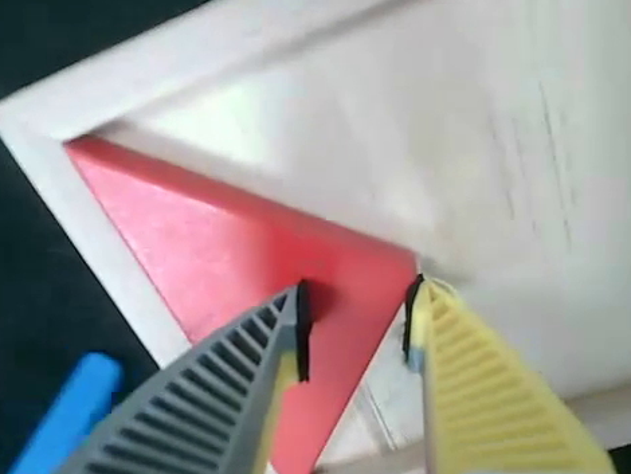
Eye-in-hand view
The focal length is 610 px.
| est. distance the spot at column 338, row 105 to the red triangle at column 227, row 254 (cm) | 3.6 |
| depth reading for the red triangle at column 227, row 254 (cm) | 12.0 |
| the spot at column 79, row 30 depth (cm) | 10.2 |
